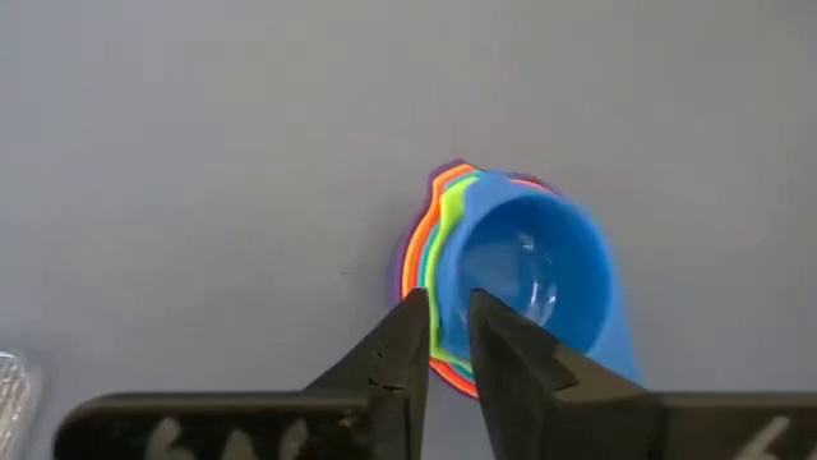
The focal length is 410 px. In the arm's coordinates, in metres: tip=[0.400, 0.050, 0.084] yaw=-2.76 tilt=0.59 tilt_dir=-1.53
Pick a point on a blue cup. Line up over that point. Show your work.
Blue cup: at (536, 267)
Going straight down, the gripper lands at: (440, 306)
Gap right in the picture ~ 0.047 m
Gap up in the picture ~ 0.016 m
Picture right, in the arm's axes = (cos(yaw), sin(yaw)) = (cos(-2.76), sin(-2.76)) = (-0.928, -0.372)
Picture up, in the arm's axes = (-sin(yaw), cos(yaw)) = (0.372, -0.928)
Move = gap right * picture right + gap up * picture up = 0.047 * (-0.928, -0.372) + 0.016 * (0.372, -0.928) = (-0.038, -0.032) m
New position = tip + move = (0.400, 0.050) + (-0.038, -0.032) = (0.362, 0.018) m
Length of the move = sqrt((-0.038)**2 + (-0.032)**2) = 0.050 m
Lined up to begin with (within 0.02 m)? 0.050 >= 0.02, so no
